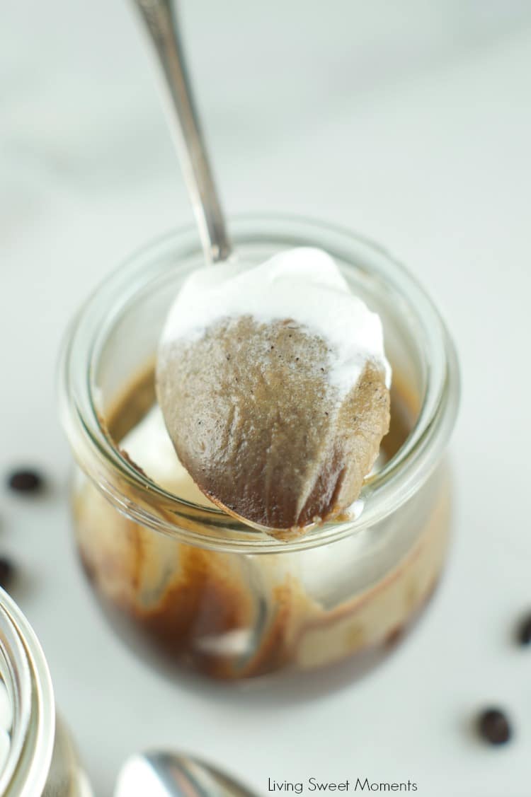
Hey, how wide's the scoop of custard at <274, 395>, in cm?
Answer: 3.7 centimetres
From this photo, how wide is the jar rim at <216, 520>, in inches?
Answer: 2.8 inches
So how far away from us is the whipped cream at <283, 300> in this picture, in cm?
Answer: 24.9 centimetres
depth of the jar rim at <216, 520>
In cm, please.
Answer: 24.9 centimetres
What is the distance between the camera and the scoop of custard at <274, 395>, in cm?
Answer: 24.4 centimetres
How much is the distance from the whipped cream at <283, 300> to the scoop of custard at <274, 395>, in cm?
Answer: 1.7 centimetres
